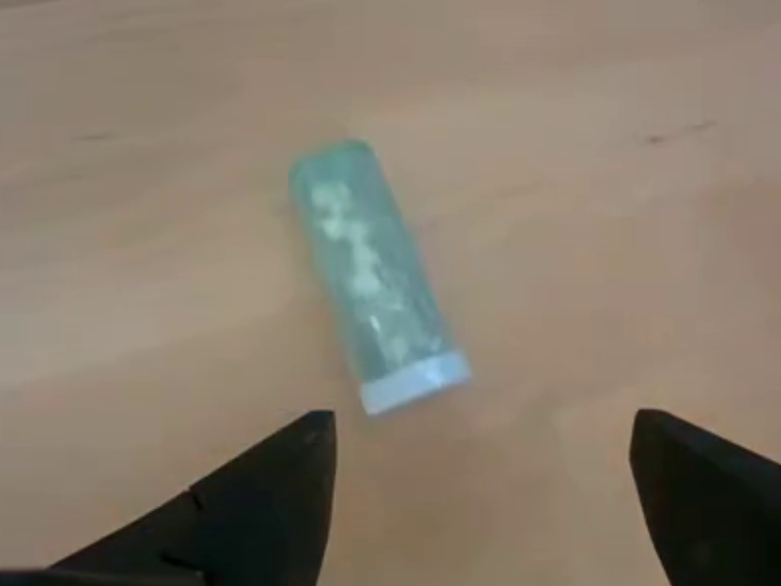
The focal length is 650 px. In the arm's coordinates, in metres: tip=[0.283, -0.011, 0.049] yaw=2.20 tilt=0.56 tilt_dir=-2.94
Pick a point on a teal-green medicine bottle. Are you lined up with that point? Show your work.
Teal-green medicine bottle: pixel (408, 362)
Going straight down, the gripper lands at: (405, 439)
Error right in the image ≈ -0.003 m
Error up in the image ≈ 0.017 m
Image right, in the arm's axes = (cos(yaw), sin(yaw)) = (cos(2.20), sin(2.20)) = (-0.589, 0.808)
Image up, in the arm's axes = (-sin(yaw), cos(yaw)) = (-0.808, -0.589)
Move = error right × image right + error up × image up = -0.003 × (-0.589, 0.808) + 0.017 × (-0.808, -0.589) = (-0.012, -0.012) m
Goal = tip + move = (0.283, -0.011) + (-0.012, -0.012) = (0.271, -0.023) m
Distance to move = √((-0.012)² + (-0.012)²) = 0.017 m
Lined up (within 0.02 m)? 0.017 < 0.02, so yes
